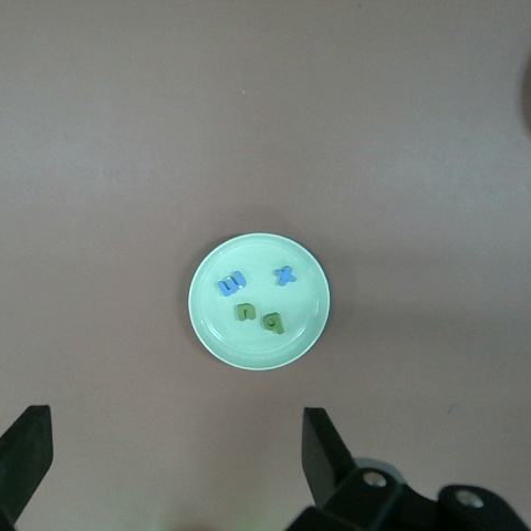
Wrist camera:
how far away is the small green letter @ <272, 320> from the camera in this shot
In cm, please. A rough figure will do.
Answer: 63 centimetres
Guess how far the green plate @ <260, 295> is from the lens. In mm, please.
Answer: 629 millimetres
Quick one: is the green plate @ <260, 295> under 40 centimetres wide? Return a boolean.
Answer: true
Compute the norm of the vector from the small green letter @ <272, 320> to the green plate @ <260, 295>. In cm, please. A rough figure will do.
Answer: 4 centimetres
